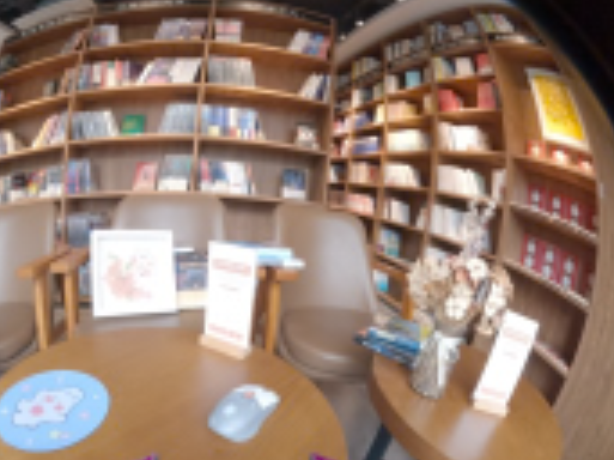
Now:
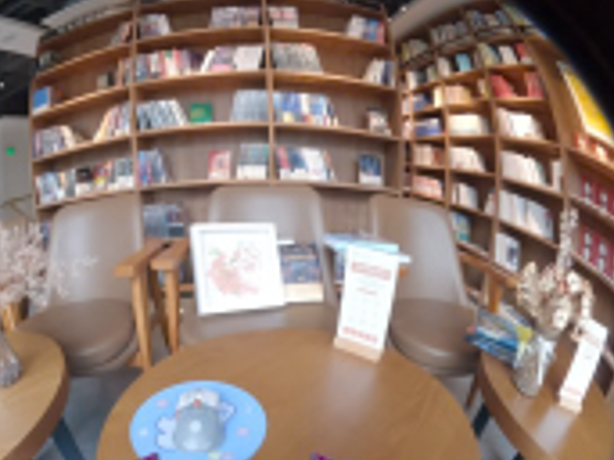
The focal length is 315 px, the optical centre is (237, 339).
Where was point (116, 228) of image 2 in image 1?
[31, 233]
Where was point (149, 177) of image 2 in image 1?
[76, 187]
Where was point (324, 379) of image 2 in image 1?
[180, 372]
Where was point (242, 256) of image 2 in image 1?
[138, 263]
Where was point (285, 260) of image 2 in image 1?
[181, 267]
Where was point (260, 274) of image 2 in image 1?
[154, 280]
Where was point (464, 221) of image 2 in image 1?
[396, 236]
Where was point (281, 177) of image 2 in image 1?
[201, 190]
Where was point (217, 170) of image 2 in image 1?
[142, 181]
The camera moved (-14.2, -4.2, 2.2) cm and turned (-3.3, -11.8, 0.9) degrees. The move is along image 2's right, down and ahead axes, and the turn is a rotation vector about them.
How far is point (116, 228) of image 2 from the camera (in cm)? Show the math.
Same point in image 1: (31, 233)
Lens distortion: too large to triangulate
Estimated depth ≈ 112.6 cm
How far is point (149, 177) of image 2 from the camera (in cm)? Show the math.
Same point in image 1: (76, 187)
Lens distortion: too large to triangulate
Estimated depth ≈ 179.3 cm
